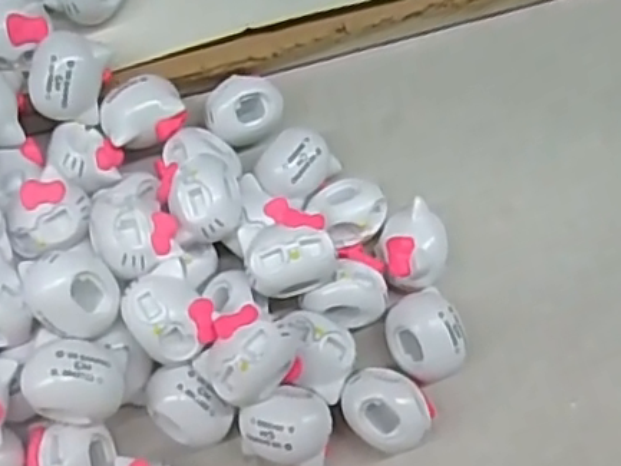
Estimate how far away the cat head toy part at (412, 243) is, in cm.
24.6
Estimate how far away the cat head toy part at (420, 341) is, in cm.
23.7
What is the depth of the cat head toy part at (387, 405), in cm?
23.1
